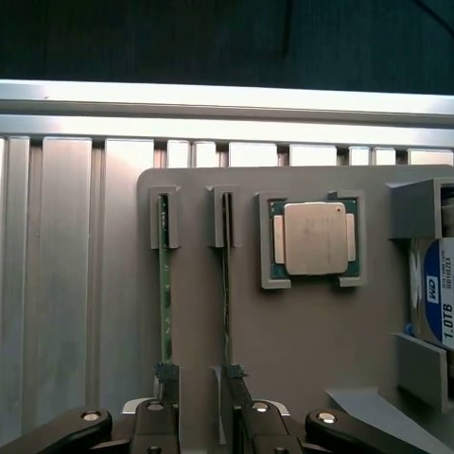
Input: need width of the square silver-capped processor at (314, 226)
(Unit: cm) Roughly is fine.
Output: 4
